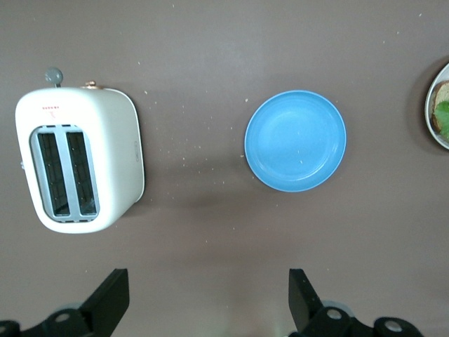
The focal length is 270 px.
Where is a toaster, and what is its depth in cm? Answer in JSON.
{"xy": [78, 133], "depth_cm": 42.0}
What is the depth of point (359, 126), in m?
0.55
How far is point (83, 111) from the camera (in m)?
0.38
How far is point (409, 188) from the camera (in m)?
0.58
